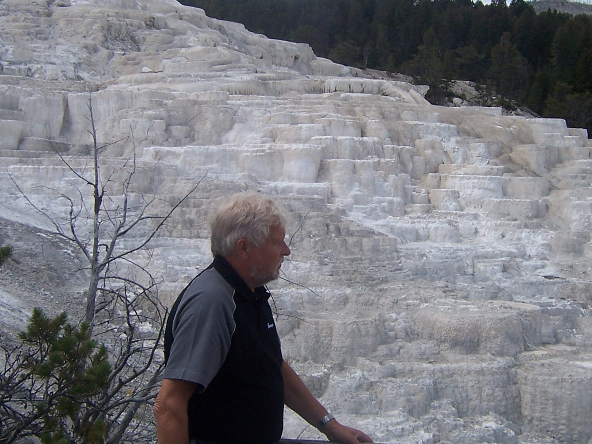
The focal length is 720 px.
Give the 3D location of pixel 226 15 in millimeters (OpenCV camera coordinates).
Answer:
(-3539, -10536, 36796)

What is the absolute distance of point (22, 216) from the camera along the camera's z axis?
1063 centimetres

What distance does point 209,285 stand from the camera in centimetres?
191

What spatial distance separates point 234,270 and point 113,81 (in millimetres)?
16402

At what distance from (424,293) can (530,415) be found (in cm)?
210

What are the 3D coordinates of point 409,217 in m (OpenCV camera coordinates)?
(1.83, -0.07, 11.50)

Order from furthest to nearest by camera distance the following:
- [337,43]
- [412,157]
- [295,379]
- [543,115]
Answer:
1. [337,43]
2. [543,115]
3. [412,157]
4. [295,379]

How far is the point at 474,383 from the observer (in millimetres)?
7946

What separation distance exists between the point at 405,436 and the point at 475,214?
5554 millimetres

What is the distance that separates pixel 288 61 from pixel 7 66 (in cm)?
857

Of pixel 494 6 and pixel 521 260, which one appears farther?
pixel 494 6

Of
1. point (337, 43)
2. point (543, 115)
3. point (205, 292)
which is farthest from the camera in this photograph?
point (337, 43)

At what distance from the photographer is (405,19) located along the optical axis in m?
39.1

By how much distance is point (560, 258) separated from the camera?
1103 cm

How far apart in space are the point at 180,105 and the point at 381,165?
4.20 meters

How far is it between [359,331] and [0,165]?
22.7ft

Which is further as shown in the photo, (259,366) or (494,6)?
(494,6)

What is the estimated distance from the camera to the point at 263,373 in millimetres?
2009

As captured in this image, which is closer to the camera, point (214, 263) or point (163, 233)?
point (214, 263)

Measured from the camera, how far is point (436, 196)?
1215 cm

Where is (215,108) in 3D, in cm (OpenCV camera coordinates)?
(-154, -217, 1389)

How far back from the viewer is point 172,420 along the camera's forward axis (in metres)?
1.81

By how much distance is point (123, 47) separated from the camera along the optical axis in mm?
20675
